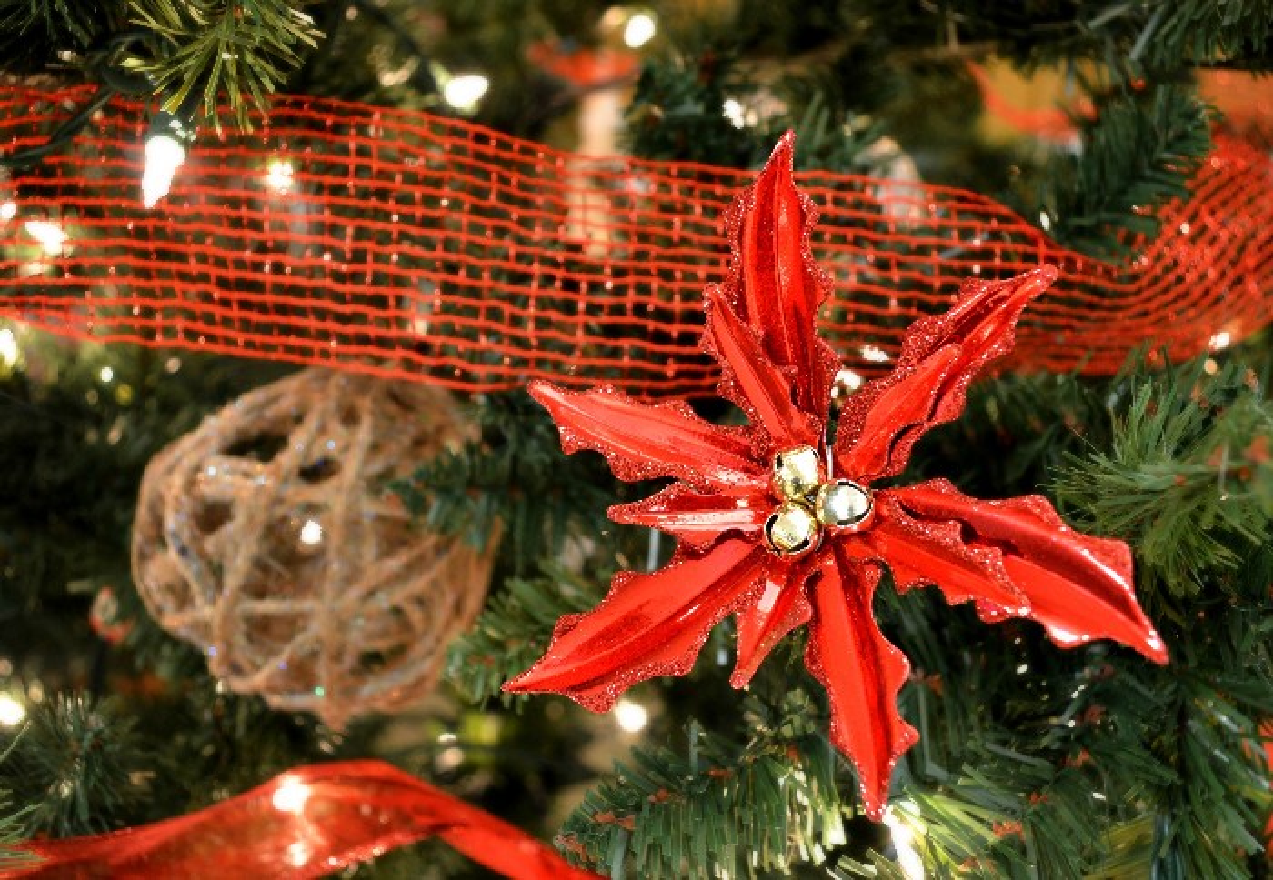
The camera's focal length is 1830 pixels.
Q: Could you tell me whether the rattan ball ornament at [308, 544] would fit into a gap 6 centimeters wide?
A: No
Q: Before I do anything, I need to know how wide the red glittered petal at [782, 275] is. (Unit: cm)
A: 2.5
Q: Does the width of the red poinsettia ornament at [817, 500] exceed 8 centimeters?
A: Yes
